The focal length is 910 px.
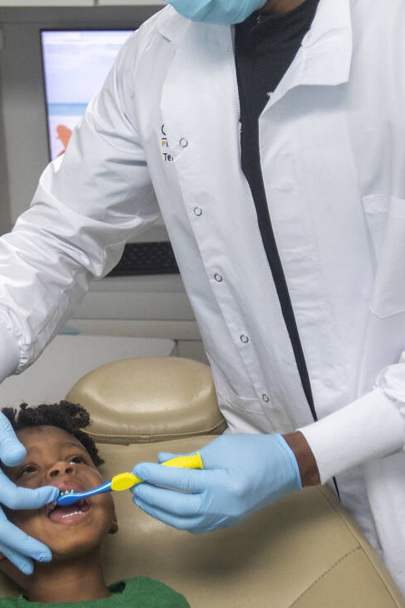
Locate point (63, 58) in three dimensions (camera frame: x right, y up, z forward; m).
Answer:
(-0.35, 0.62, 2.28)

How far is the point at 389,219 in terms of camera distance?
3.69ft

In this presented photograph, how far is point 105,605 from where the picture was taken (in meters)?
1.22

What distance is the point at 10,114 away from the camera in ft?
8.06

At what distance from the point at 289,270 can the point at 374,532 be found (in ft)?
1.29

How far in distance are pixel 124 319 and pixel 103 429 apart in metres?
0.83

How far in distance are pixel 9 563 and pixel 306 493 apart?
0.42 metres

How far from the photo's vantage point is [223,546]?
130 centimetres

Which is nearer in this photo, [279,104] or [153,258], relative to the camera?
[279,104]

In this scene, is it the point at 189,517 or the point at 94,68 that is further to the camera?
the point at 94,68

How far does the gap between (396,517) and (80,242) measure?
59cm

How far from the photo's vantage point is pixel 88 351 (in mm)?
2067

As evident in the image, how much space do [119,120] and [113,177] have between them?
3.3 inches

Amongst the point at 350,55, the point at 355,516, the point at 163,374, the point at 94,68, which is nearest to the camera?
the point at 350,55

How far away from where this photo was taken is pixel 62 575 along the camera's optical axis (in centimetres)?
125

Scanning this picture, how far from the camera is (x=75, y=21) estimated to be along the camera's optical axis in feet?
7.71

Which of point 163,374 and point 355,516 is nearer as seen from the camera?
point 355,516

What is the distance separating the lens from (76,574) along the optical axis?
126cm

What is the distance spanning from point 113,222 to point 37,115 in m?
1.17

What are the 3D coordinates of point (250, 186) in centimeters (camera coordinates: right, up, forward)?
(6, 16, 121)

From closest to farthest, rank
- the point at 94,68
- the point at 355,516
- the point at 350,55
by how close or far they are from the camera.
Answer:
the point at 350,55, the point at 355,516, the point at 94,68

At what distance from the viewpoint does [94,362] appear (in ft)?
6.61

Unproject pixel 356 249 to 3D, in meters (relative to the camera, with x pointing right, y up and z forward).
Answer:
(0.20, 0.07, 1.17)
